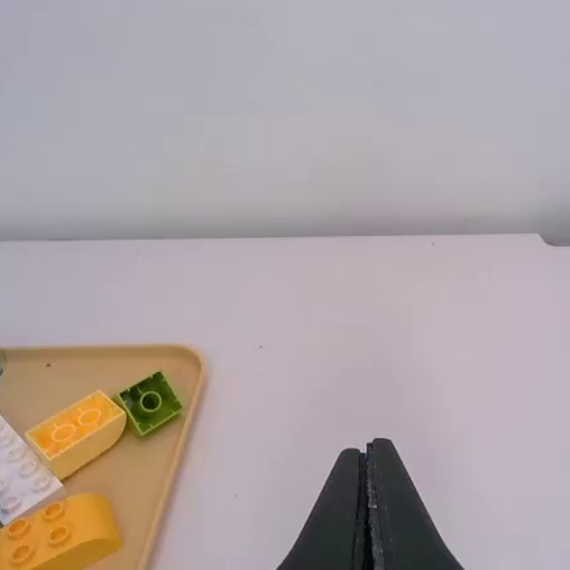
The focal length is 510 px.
With the gripper as reference, the curved yellow block at (x=51, y=545) sits to the left.
Straight-line range from the fingertips to the small dark green block at (x=150, y=402): 286mm.
Per the wrist feed, pointing the jaws at the curved yellow block at (x=51, y=545) needs a move down.
